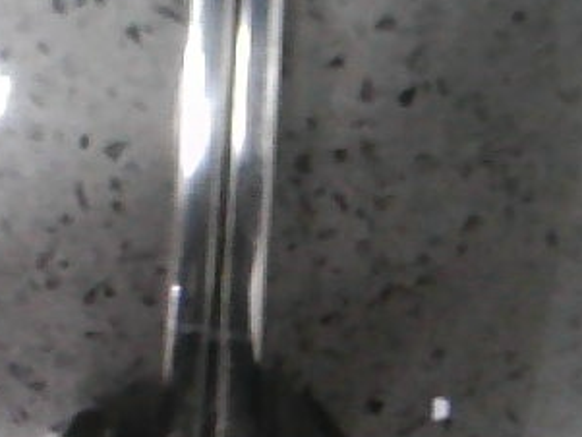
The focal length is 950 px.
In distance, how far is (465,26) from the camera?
0.111m

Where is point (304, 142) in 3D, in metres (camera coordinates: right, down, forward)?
(0.002, -0.009, 0.112)

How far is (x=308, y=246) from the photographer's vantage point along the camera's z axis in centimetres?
11.7

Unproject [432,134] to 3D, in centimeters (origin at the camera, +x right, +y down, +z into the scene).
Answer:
(1.6, -1.0, 11.5)

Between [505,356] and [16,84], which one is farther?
[505,356]

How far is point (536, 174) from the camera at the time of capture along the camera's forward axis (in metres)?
0.119

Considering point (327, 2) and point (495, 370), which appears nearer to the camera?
point (327, 2)

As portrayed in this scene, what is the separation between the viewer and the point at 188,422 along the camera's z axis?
123mm

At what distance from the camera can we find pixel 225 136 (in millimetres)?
110

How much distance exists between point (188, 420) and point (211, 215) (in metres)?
0.029

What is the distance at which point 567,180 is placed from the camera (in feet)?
0.393

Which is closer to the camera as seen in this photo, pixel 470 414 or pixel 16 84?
pixel 16 84

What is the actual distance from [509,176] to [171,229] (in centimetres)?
4.1

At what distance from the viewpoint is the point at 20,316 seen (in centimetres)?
11.3

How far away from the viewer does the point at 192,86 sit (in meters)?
0.107

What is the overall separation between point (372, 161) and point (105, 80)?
0.033 metres

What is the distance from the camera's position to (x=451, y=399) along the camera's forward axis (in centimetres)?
12.8

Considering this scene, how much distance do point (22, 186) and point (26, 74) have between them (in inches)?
0.52

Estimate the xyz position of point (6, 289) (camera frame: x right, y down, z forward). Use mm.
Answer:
(-34, 9, 112)

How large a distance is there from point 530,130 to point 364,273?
0.085 ft
